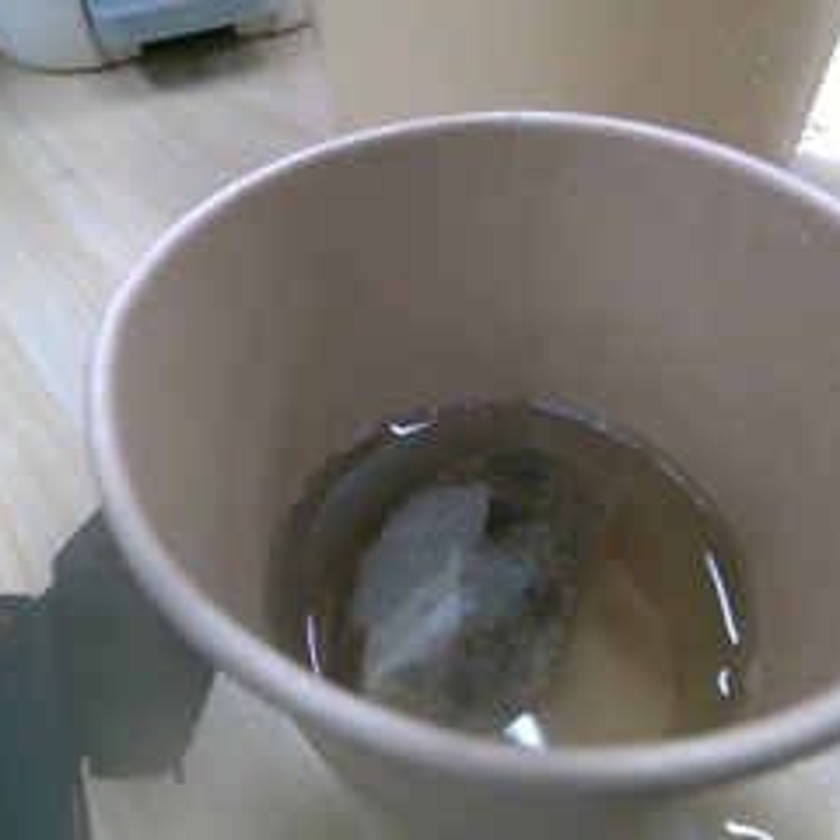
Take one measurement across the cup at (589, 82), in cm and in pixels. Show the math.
Real span ≈ 12.3 cm
Edge pixels: (327, 82), (820, 82)
Span in the image = 820 - 327 = 493 px
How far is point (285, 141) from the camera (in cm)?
26.1
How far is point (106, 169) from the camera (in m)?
0.25
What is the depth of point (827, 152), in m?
0.24
